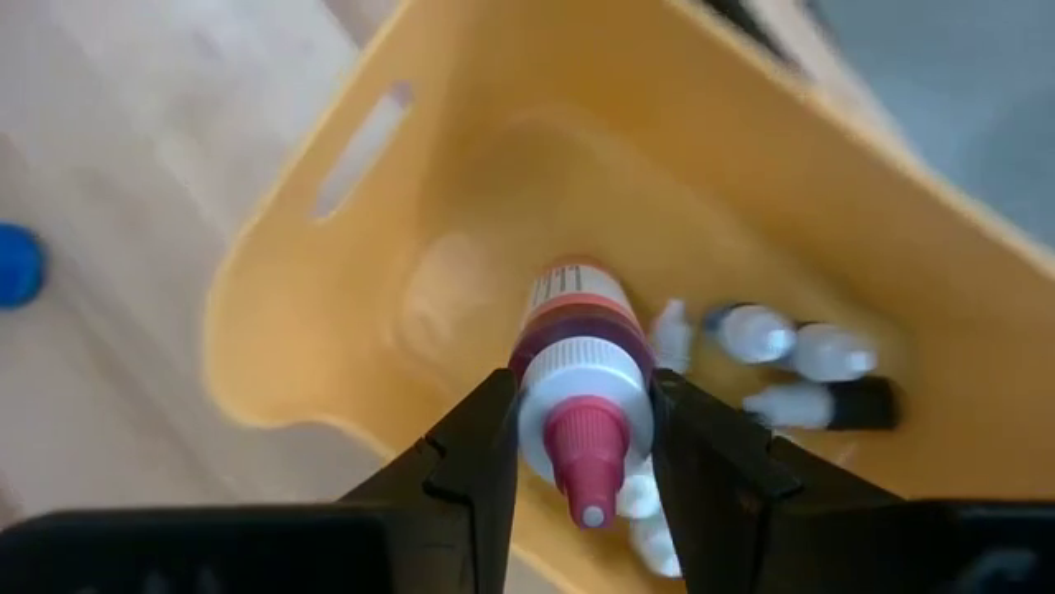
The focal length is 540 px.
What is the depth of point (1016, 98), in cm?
57.6
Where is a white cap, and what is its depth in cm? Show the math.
Location: (793, 405)
Edge pixels: (788, 385), (788, 426)
Span in the image = 426 − 385 = 41 px
Real span ≈ 1.4 cm
Depth = focal length × real span ÷ span in the image = 540 × 1.4 ÷ 41 = 18.4 cm
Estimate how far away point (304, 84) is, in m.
0.205
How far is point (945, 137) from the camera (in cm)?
58.0
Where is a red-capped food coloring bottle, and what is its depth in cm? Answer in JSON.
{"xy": [581, 362], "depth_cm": 9.9}
